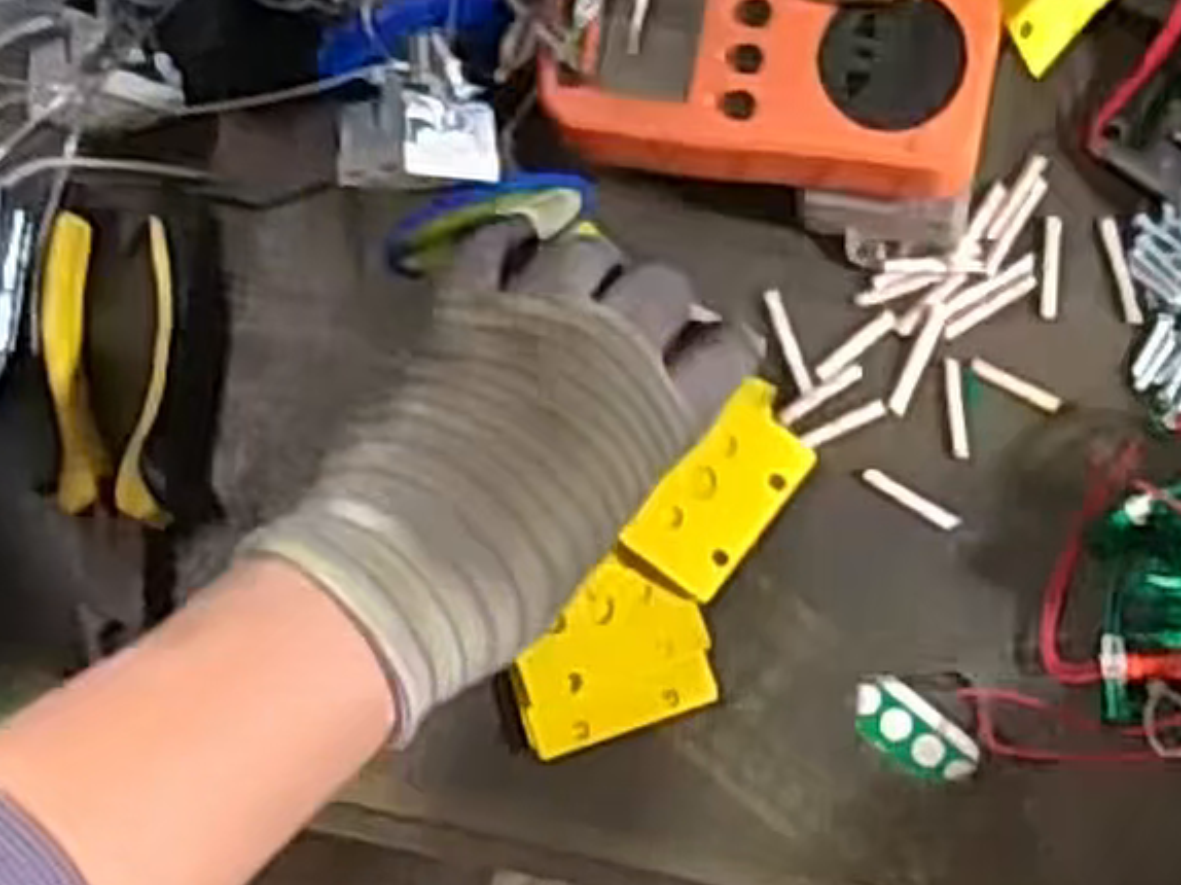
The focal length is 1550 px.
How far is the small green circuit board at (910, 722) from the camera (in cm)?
49.8
